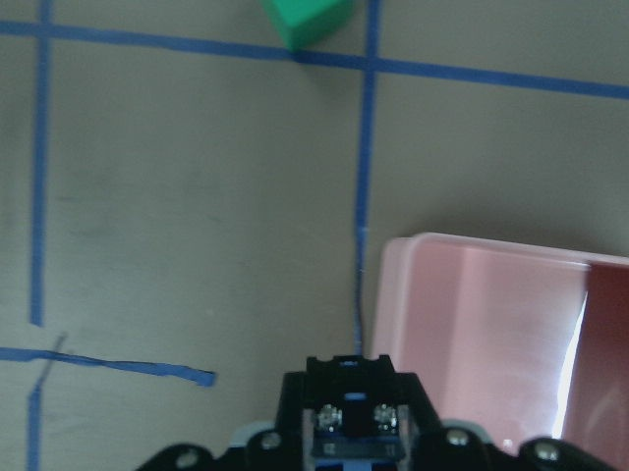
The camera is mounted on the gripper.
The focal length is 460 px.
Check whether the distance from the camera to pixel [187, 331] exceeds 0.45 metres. Nope.
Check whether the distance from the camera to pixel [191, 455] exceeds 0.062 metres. Yep.
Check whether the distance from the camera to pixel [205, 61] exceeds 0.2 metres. Yep.
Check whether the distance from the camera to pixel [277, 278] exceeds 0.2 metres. Yep.
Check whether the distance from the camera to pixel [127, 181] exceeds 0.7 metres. Nope.
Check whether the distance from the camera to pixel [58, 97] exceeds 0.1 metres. Yep.
